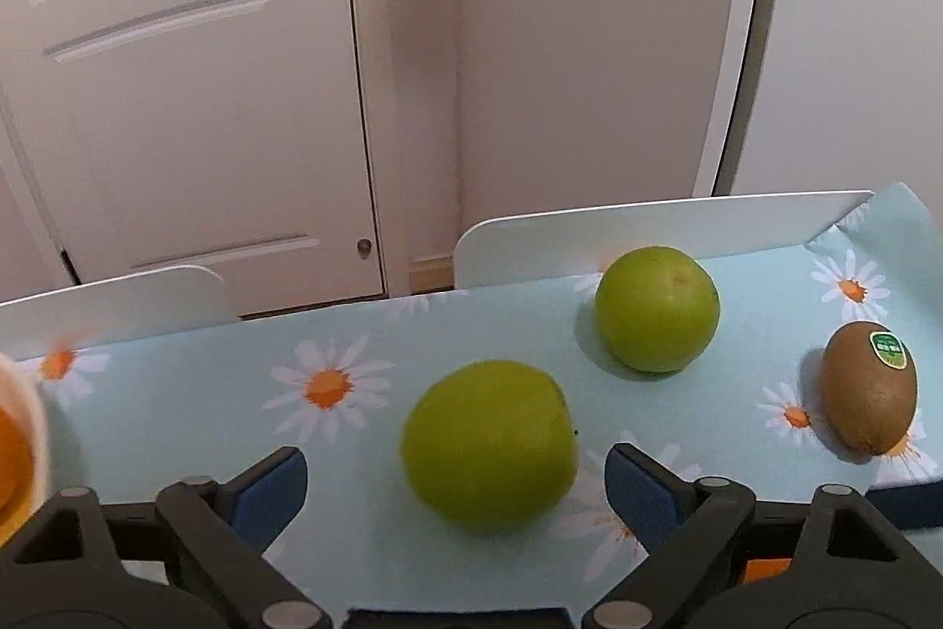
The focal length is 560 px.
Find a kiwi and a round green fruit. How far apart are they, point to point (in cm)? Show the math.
Kiwi: pixel (868, 371), depth ≈ 18.6 cm
Round green fruit: pixel (487, 439), depth ≈ 15.6 cm
Offset in the image plane ≈ 16.1 cm
Depth offset = 18.6 − 15.6 = 3.0 cm
Total distance = √(offset in the image plane² + depth offset²) = √(16.1² + 3.0²) = 16.4 cm
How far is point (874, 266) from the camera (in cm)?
26.7
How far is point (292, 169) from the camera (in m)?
1.11
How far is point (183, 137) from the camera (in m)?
1.00
